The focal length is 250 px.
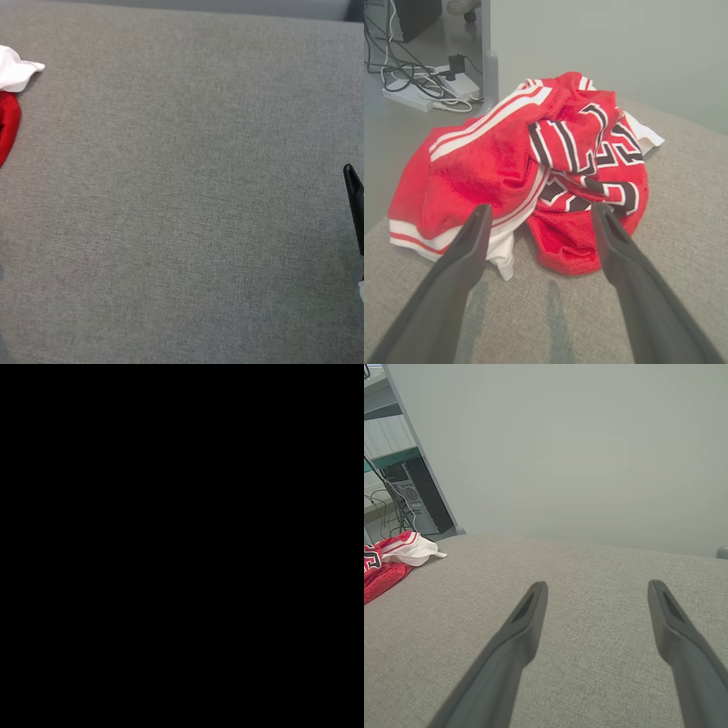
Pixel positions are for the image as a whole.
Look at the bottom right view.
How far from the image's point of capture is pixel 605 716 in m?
0.17

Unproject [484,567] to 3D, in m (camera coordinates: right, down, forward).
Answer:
(-0.100, 0.037, 0.435)

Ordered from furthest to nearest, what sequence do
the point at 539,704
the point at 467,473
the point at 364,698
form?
the point at 467,473 → the point at 364,698 → the point at 539,704

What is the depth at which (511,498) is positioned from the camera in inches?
33.65

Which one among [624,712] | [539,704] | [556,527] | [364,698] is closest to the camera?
[624,712]

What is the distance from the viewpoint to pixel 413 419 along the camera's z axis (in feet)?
2.98

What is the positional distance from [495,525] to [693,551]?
67.8cm

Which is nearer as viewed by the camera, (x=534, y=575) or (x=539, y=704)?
(x=539, y=704)

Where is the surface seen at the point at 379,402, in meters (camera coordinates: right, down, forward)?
(-0.623, -0.544, 1.095)

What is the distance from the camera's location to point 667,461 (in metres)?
0.53

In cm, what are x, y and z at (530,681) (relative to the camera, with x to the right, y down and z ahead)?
(-1.4, 11.8, 21.5)

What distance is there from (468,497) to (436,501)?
3.164 feet

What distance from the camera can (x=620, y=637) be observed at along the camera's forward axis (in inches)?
8.97

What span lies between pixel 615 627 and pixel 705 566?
0.17 meters

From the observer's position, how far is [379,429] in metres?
2.69

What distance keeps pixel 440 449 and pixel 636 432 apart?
65.7 cm

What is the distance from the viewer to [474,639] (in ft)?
0.93

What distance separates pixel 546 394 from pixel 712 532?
51.3 cm

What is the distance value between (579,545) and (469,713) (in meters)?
0.40

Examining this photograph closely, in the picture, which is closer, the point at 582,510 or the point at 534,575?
the point at 534,575

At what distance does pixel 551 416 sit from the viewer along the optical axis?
641 mm

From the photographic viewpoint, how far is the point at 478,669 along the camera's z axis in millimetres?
68
